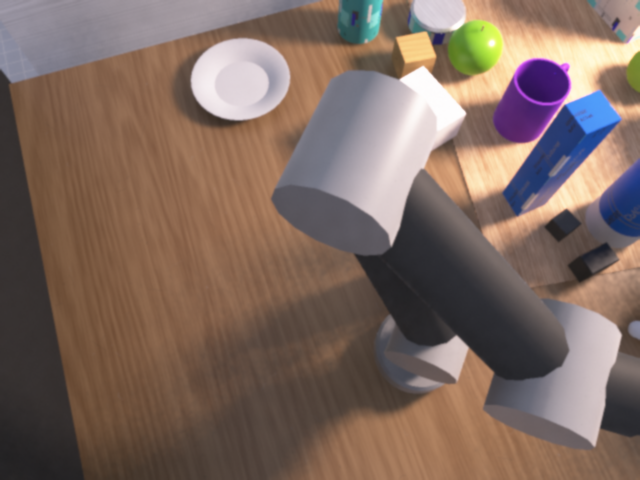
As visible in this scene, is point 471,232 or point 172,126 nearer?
point 471,232

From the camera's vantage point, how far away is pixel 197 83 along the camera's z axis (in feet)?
2.76

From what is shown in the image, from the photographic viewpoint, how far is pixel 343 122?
0.33 metres

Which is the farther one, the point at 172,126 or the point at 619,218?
the point at 172,126

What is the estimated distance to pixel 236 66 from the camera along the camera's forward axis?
0.87 metres

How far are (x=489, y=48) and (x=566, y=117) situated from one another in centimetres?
24.9

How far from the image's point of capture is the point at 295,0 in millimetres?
1186

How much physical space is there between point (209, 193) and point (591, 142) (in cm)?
48.1

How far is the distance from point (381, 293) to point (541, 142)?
12.67 inches

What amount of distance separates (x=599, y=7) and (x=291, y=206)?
803mm

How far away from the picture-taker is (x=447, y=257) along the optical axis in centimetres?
35.7

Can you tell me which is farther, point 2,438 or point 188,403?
point 188,403

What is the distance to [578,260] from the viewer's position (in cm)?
72.8

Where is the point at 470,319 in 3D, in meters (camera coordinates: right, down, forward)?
(0.099, 0.052, 0.377)

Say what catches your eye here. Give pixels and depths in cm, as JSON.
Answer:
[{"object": "plate", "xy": [240, 79], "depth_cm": 85.7}, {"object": "block", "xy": [412, 54], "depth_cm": 82.5}]

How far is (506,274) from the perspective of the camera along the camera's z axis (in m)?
0.38

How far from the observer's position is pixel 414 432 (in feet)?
2.23

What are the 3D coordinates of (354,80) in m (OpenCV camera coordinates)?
(0.021, -0.096, 0.343)
